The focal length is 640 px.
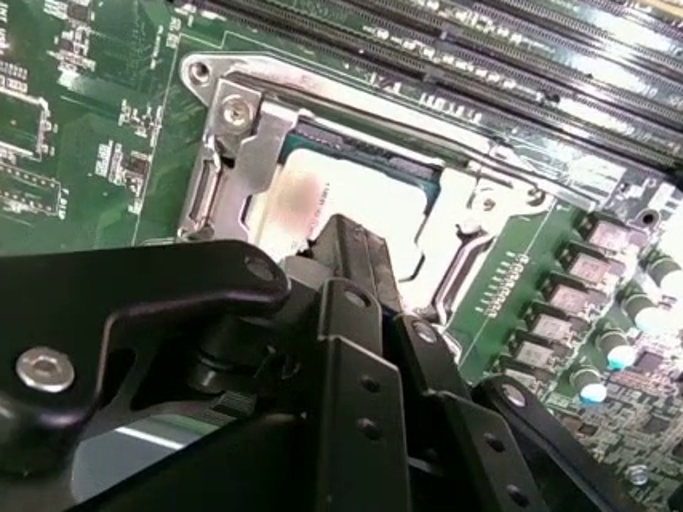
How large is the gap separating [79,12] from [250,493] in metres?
0.13

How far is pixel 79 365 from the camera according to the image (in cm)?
7.3

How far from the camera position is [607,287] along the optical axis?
0.613ft

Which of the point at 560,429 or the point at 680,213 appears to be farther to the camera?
the point at 680,213

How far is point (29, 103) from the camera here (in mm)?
167

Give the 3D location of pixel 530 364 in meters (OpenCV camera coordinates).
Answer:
(0.056, 0.032, 0.192)

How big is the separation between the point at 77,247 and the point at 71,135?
0.04 metres

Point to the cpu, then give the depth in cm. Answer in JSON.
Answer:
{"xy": [327, 197], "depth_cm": 16.9}

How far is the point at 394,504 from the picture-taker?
0.07 metres

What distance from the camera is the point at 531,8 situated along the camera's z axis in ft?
0.50

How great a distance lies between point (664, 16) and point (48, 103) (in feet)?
0.50

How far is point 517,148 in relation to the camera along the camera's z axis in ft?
0.55

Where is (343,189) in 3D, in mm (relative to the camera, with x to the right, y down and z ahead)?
(0, -17, 168)

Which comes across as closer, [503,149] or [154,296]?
[154,296]

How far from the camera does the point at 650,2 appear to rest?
0.15 m

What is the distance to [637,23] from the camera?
0.15 metres

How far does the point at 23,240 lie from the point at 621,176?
170mm

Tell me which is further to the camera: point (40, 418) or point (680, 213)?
point (680, 213)

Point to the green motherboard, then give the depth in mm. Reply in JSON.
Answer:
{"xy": [32, 93], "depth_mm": 166}
